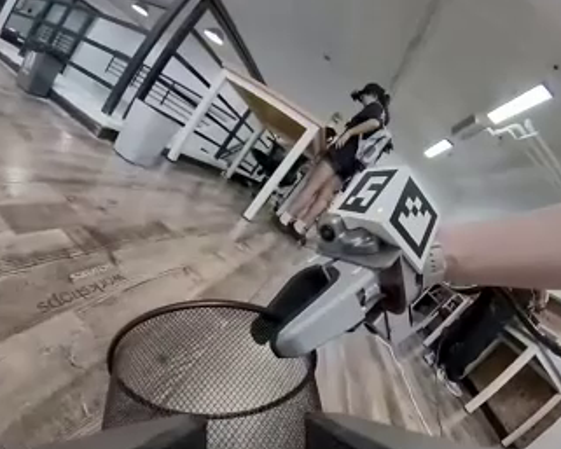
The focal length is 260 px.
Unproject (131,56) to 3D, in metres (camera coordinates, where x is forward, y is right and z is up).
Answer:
(1.270, -0.791, 0.978)

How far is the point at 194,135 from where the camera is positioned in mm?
2283

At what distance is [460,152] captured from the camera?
5237mm

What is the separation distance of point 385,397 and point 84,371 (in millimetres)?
976

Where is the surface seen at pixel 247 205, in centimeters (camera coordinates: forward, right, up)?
(227.3, -28.3, 17.0)

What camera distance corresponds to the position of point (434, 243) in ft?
0.76

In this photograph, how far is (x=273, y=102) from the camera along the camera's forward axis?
169.7cm

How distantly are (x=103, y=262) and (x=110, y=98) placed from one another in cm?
128.4

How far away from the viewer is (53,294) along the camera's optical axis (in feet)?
1.04

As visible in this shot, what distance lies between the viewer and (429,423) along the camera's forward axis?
86.9 cm

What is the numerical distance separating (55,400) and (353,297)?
34.8 centimetres

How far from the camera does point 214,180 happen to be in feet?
7.50

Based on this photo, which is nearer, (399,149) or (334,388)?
(334,388)

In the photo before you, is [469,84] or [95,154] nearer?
[95,154]

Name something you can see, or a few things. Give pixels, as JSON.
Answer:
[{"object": "wastebasket", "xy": [212, 359]}]

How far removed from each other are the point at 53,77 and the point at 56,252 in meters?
1.52

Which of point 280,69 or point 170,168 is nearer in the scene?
point 170,168

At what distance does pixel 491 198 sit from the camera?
15.585 feet
